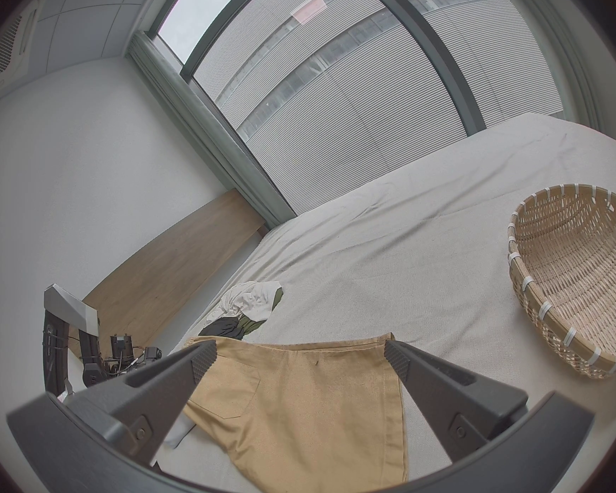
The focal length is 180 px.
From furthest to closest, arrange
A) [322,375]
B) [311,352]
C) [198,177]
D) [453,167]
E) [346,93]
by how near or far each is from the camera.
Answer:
[198,177] → [346,93] → [453,167] → [311,352] → [322,375]

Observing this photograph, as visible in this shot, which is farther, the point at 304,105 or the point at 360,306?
the point at 304,105

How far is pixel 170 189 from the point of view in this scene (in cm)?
105.1

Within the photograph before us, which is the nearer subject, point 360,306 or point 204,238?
point 360,306

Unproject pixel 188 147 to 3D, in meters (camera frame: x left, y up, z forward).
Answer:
(0.975, 0.826, 1.235)

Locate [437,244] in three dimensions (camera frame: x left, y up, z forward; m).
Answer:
(-0.267, 0.006, 0.336)

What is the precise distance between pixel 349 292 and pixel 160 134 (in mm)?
1721

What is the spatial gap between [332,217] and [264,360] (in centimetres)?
68.7

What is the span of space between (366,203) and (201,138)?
4.325ft

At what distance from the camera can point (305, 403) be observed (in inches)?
8.93

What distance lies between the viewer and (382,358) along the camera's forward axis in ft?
0.720

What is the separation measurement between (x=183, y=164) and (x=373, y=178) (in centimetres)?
140.0

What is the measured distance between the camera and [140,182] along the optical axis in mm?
887

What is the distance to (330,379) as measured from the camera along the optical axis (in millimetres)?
244

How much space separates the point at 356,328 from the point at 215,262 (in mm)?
1026

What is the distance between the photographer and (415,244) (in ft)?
1.246

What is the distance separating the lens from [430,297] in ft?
0.852

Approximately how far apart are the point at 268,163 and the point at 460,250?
4.535 feet

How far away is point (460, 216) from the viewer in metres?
0.347

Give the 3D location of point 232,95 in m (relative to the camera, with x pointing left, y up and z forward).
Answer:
(0.562, 1.164, 1.107)

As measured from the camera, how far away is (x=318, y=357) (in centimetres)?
28.8

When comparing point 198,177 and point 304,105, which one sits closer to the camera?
point 304,105

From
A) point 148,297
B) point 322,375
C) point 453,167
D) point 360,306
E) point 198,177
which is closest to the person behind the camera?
point 322,375
